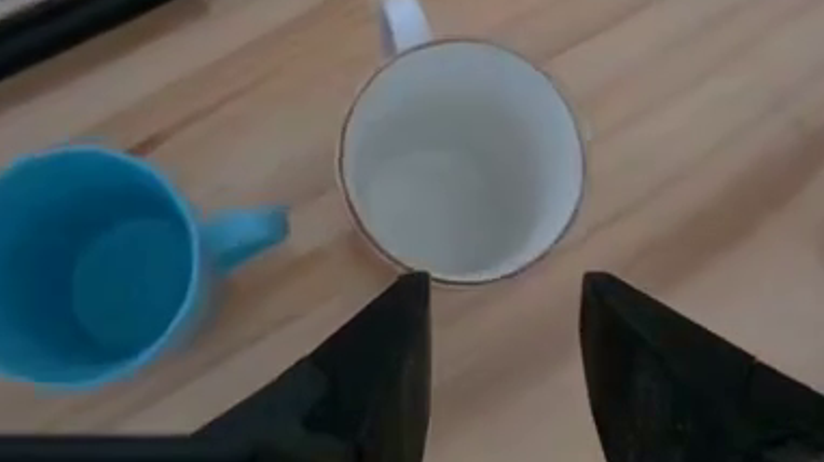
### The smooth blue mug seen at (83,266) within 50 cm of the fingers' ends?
Yes.

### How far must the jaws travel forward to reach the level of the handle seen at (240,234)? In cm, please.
15.5 cm.

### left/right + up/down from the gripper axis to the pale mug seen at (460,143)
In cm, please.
Left 0.8 cm and down 2.2 cm.

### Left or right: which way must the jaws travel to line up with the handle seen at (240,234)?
Left.

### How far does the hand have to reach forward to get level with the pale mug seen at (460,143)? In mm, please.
170 mm.

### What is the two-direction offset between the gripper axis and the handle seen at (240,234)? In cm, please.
Left 9.4 cm and down 5.4 cm.

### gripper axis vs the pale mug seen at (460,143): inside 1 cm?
No.

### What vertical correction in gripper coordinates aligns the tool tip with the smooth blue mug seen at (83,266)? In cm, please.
Down 9.2 cm.

